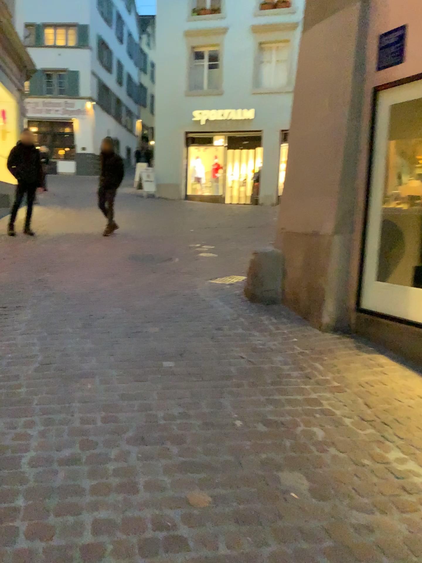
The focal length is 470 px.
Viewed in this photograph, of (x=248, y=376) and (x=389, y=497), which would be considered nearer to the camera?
(x=389, y=497)

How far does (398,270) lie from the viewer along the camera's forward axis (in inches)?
157

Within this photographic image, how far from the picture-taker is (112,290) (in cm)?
450

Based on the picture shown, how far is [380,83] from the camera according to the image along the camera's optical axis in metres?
3.64

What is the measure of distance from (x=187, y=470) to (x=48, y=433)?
0.67 metres

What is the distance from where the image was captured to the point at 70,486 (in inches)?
70.9

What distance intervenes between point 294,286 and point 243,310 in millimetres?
549

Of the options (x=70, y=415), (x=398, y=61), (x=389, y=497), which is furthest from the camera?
(x=398, y=61)

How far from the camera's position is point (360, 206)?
12.7 ft

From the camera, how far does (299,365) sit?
3.19 m

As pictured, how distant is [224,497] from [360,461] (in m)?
0.73

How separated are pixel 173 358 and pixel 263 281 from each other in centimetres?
178

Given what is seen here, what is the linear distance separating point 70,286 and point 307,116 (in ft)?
9.08

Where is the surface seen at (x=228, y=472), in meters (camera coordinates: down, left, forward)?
(0.84, -0.08, 1.98)

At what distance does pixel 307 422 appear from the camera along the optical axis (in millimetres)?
2467

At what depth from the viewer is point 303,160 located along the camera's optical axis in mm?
4328

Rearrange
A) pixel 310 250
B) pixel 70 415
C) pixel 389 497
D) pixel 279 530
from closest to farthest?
1. pixel 279 530
2. pixel 389 497
3. pixel 70 415
4. pixel 310 250

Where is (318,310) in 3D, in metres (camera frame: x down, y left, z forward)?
(0.30, -0.94, 4.03)

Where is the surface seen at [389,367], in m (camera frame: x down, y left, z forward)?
(0.64, -1.25, 3.26)

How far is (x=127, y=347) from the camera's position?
126 inches

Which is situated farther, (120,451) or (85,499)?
(120,451)

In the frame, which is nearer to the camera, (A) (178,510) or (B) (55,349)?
(A) (178,510)

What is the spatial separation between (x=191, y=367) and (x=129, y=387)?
0.48 metres
